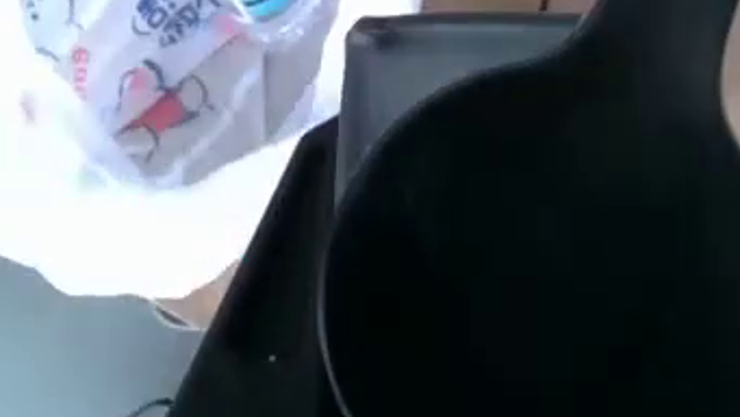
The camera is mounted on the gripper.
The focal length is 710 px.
> Camera-to-point at (244, 42) range?
I'd say 51.0 cm.
> If you stretched a string from the point at (7, 365) straight to the point at (74, 66), how long would it be?
The distance is about 97.0 cm.
> Determine whether the point at (7, 153) or the point at (7, 365) is closer to the camera.
Pretty sure it's the point at (7, 153).
> Under 20 cm from the camera, the point at (317, 103)?
no
> Estimate the distance between the camera and the point at (74, 66).
About 46.4 cm.
> Quick one: depth of the point at (59, 352)?
123.9 cm, roughly.
